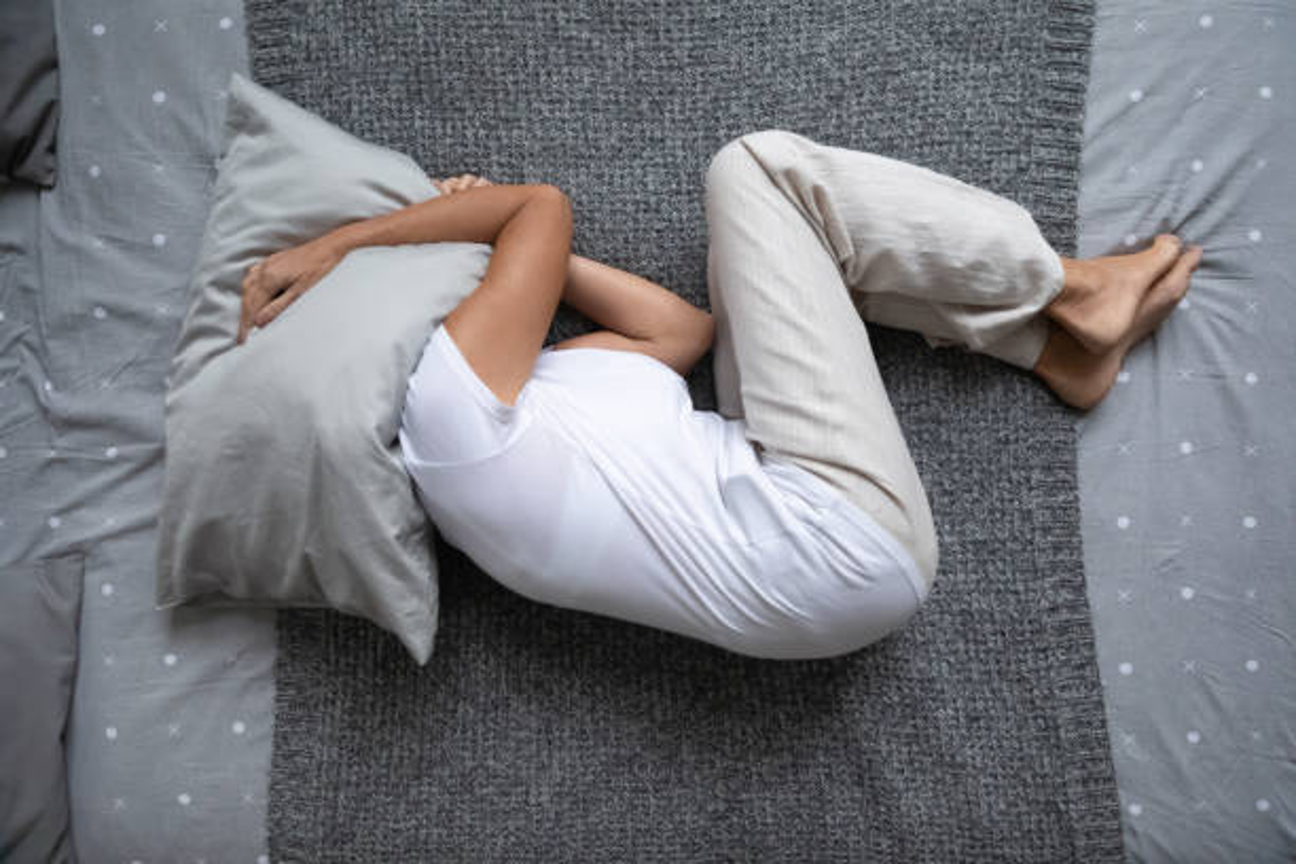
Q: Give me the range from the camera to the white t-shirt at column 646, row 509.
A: It's about 1.14 m away.
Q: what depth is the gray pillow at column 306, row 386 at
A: Approximately 1.15 m.
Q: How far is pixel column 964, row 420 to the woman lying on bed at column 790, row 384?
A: roughly 0.31 m
